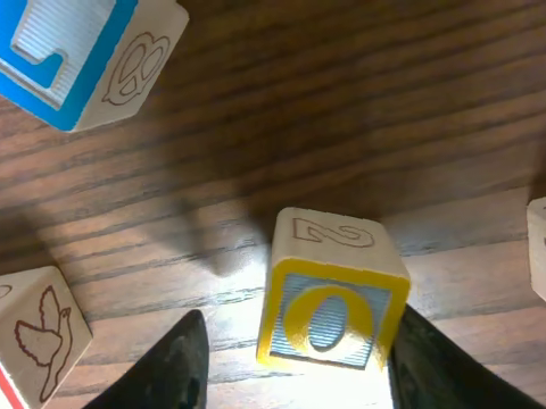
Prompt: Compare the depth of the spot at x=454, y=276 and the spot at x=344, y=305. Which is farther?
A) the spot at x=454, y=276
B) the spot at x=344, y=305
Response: A

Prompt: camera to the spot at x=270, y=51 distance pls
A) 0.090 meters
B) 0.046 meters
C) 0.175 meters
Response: A

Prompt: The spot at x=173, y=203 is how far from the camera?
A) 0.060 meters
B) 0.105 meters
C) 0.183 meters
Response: B

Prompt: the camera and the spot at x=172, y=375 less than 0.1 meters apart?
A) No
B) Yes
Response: B

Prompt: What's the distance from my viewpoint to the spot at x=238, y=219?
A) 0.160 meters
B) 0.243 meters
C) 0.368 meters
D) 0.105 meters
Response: D

